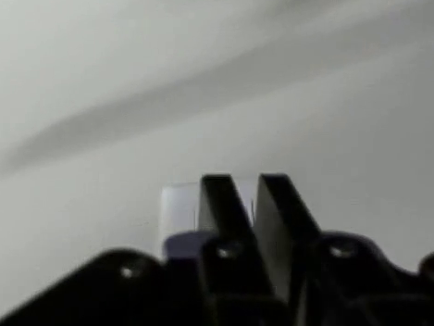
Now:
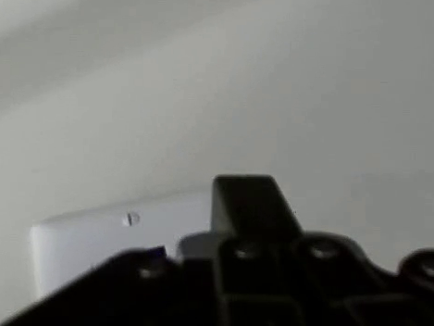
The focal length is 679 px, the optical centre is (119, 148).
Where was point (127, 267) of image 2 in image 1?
on the gripper
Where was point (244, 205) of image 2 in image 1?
on the gripper
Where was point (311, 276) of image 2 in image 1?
on the gripper
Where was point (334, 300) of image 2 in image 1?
on the gripper
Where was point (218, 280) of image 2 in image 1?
on the gripper
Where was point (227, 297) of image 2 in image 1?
on the gripper
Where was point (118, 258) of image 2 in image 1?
on the gripper
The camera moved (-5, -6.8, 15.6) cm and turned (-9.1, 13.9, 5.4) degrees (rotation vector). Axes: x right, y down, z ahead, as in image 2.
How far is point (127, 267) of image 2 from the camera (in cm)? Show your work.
Match in image 1: it moves with the camera, so can't triangulate
Depth by eye ≈ 12.0 cm
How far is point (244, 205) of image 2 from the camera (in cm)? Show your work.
Match in image 1: it moves with the camera, so can't triangulate
Depth by eye ≈ 15.1 cm
